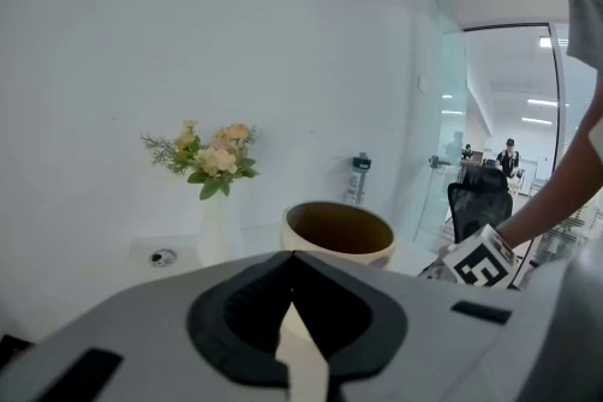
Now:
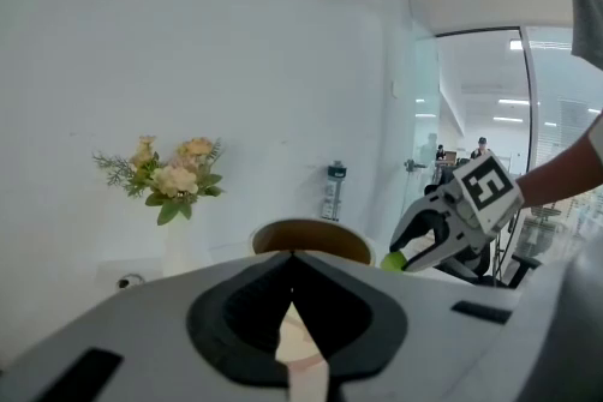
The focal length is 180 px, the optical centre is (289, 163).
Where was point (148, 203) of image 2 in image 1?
[190, 181]
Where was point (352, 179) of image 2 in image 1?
[376, 172]
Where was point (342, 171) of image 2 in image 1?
[367, 162]
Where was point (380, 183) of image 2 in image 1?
[403, 177]
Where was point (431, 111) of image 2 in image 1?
[458, 108]
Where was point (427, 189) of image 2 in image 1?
[450, 186]
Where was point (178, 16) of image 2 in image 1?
[213, 11]
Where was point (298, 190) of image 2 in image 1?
[324, 179]
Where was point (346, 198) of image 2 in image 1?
[369, 190]
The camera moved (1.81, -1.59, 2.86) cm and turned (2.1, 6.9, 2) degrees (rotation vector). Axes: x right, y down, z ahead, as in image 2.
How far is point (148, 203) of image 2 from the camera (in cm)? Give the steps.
Match in image 1: (190, 181)
Lens distortion: too large to triangulate
Depth by eye ≈ 24.0 cm
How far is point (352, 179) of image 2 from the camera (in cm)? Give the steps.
Match in image 1: (376, 172)
Lens distortion: small
With the camera's turn undone = (376, 172) rotated by (-2.1, -6.9, -2) degrees = (351, 175)
Disparity in y = 175 - 179 = -4 px, too small to triangulate
Depth by eye ≈ 81.1 cm
